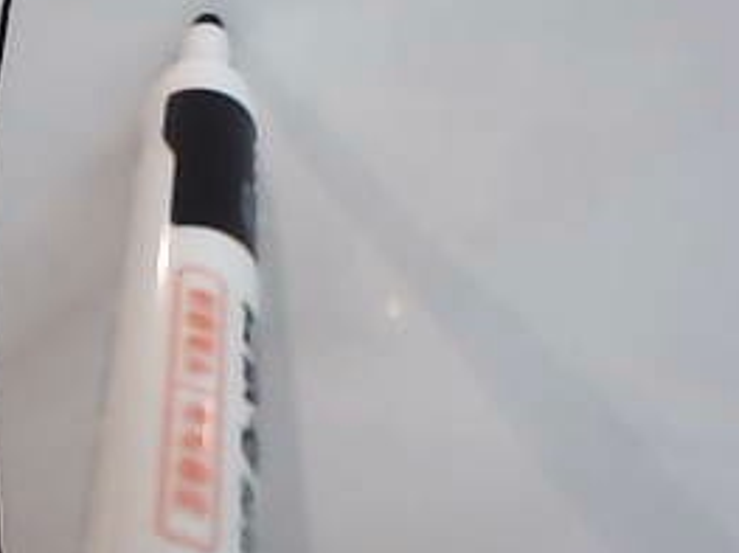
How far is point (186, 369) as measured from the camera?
11.7cm

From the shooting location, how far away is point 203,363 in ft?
0.388

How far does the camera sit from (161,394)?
113mm

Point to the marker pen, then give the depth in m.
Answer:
[178,433], 0.109 m

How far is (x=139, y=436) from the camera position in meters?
0.108

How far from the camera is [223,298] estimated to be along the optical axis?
12.8 centimetres

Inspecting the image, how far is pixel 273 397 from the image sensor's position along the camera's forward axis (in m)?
0.202
